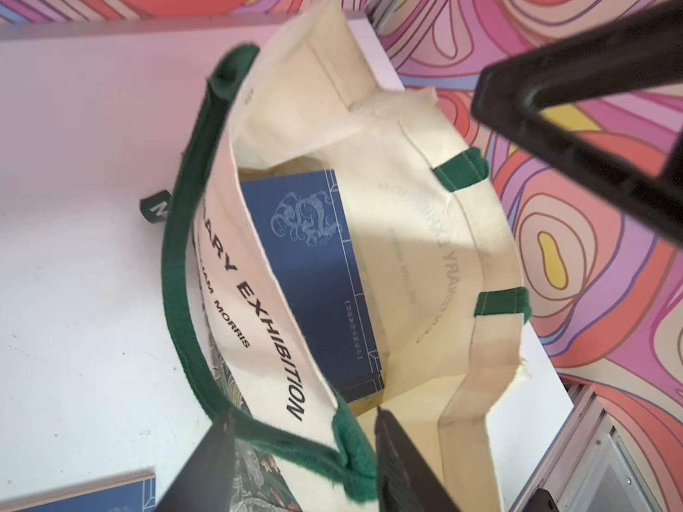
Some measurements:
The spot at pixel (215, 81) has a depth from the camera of 15.3 centimetres.
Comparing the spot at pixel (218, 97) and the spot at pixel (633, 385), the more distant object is the spot at pixel (633, 385).
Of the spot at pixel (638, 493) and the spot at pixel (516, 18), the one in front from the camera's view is the spot at pixel (516, 18).
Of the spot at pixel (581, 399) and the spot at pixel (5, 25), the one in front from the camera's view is the spot at pixel (5, 25).
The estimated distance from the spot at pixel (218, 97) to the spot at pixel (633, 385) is 69.4 centimetres.
